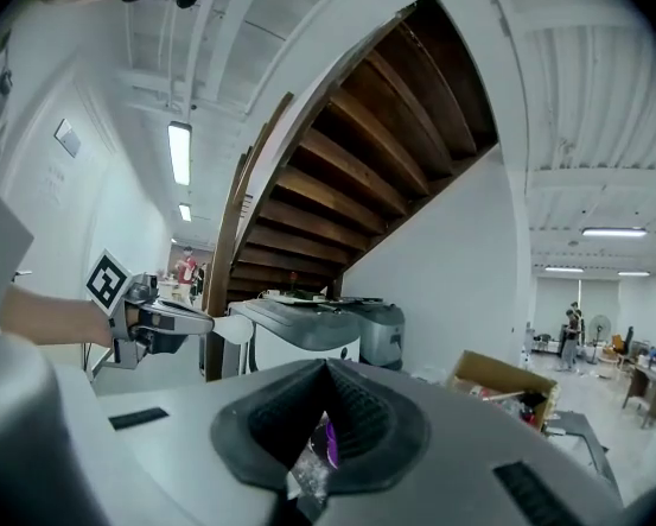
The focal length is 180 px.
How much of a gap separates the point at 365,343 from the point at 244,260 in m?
1.23

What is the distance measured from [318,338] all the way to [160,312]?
1.783 ft

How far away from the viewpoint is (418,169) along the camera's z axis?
50.12 inches

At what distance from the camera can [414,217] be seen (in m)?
1.57

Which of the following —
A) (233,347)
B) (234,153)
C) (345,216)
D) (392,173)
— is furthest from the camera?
(234,153)

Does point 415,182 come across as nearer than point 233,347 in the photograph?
No

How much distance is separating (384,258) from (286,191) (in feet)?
3.74

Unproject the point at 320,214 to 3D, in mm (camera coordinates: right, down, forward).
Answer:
(-59, -410, 1479)

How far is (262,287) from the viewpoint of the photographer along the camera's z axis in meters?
1.94

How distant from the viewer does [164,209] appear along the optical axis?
3259 mm

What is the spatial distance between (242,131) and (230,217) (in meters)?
0.98

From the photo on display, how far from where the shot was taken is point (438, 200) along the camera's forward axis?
140.5 centimetres

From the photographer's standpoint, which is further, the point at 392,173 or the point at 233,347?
the point at 392,173

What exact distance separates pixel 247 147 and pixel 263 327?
1.76 meters

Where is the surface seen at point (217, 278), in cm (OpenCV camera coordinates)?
(-97.7, 13.0, 142.8)

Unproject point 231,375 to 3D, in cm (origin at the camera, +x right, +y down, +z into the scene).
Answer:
(-48.8, 56.8, 74.2)

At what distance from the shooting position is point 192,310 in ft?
0.77

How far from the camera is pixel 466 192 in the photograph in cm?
122.3

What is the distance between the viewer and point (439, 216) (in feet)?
4.55

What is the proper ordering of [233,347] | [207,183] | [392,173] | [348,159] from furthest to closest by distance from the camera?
[207,183] → [392,173] → [348,159] → [233,347]

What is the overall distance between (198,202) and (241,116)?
2.97m

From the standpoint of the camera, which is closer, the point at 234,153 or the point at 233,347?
the point at 233,347

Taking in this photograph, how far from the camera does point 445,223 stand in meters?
1.34
